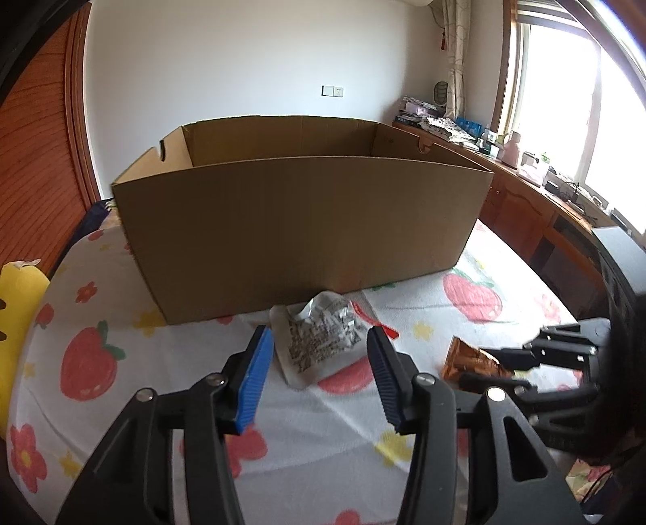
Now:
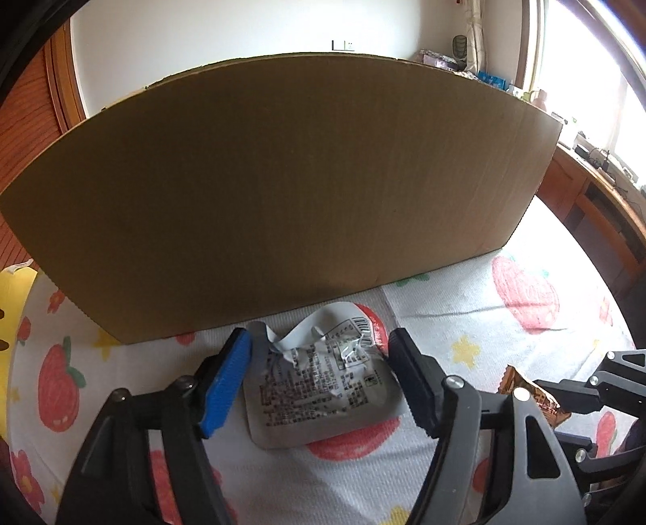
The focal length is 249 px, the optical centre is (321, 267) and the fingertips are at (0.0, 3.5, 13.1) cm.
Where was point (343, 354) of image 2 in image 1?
[341, 315]
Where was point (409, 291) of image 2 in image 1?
[381, 294]
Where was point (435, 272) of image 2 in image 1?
[400, 283]
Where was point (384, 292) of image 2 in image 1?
[363, 293]
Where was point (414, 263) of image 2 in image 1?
[384, 276]
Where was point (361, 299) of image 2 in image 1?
[348, 297]
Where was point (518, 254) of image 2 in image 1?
[466, 272]
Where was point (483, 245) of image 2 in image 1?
[436, 265]
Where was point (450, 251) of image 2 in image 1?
[410, 269]
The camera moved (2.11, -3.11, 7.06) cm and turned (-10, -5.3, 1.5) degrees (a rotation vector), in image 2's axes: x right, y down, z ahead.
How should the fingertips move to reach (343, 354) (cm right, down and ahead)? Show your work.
Match in image 1: (341, 315)
Lens distortion: small
Corrected for the turn = (341, 315) rotated by (10, 5.3, -1.5) degrees = (365, 270)
Shift in y = 270 - 354 = -84 px
Pixels from centre = 270 - 267 = 3 px
Depth = (focal length * move down - pixels from centre * move ahead) / shift = (249 * (-3.11) - 3 * 7.06) / (-84) = (-774.39 - 21.18) / (-84) = -795.57 / (-84) = 9.5 cm
Right of the camera = (x - centre x) * depth / focal length = (343 - 321) * 9.5 / 249 = 0.8 cm
Down from the camera = (y - centre y) * depth / focal length = (354 - 267) * 9.5 / 249 = 3.3 cm
From the fingertips = (right, down, depth) - fingertips = (0.8, 3.3, 9.5) - (0.0, 3.5, 13.1) = (0.8, -0.2, -3.6) cm
Would closing now pinch that exact spot? maybe
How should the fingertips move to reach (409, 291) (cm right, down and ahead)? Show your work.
Match in image 1: (381, 294)
Lens distortion: small
Corrected for the turn = (381, 294) rotated by (10, 5.3, -1.5) degrees = (406, 249)
Shift in y = 249 - 291 = -42 px
Pixels from centre = 249 - 267 = -18 px
Depth = (focal length * move down - pixels from centre * move ahead) / shift = (249 * (-3.11) - (-18) * 7.06) / (-42) = (-774.39 - (-127.08)) / (-42) = -647.31 / (-42) = 15.4 cm
Right of the camera ~ 5.7 cm
Down from the camera ~ 1.5 cm
From the fingertips = (right, down, depth) - fingertips = (5.7, 1.5, 15.4) - (0.0, 3.5, 13.1) = (5.7, -2.0, 2.3) cm
Would closing now pinch that exact spot? no
